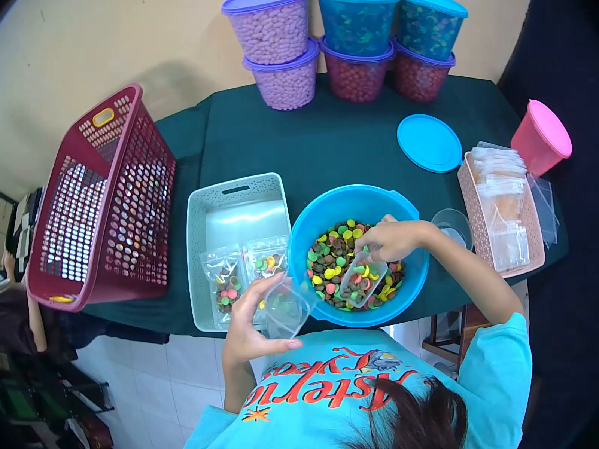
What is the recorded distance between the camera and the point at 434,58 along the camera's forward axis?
43.1 cm

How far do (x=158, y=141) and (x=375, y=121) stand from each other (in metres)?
0.623

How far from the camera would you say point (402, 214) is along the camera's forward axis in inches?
13.14

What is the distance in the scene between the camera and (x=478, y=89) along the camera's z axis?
0.575 meters

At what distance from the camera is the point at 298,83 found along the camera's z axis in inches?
21.02

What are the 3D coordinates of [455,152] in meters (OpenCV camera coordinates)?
(0.437, -0.197, 0.509)

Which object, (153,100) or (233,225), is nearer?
(233,225)

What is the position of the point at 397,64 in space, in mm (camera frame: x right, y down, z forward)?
(293, -468, 512)

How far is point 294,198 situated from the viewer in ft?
1.737

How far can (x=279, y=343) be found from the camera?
8.75 inches

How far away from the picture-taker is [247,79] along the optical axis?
0.692m

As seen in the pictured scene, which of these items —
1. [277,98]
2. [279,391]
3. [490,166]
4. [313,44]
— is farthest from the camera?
[277,98]

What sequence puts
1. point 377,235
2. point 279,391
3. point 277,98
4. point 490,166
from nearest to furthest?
point 279,391 → point 377,235 → point 490,166 → point 277,98

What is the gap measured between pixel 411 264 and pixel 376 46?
515mm

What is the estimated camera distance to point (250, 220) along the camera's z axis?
1.748 feet

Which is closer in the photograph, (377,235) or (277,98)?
(377,235)

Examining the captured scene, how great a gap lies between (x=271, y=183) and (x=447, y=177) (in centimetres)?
45.0

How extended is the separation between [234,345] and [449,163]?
628mm

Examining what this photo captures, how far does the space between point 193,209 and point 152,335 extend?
1092 mm

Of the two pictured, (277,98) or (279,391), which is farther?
(277,98)

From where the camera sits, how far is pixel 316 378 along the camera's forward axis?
0.230 m

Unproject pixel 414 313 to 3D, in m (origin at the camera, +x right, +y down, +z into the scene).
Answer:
(0.253, 0.199, 0.436)

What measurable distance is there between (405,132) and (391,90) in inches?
7.15
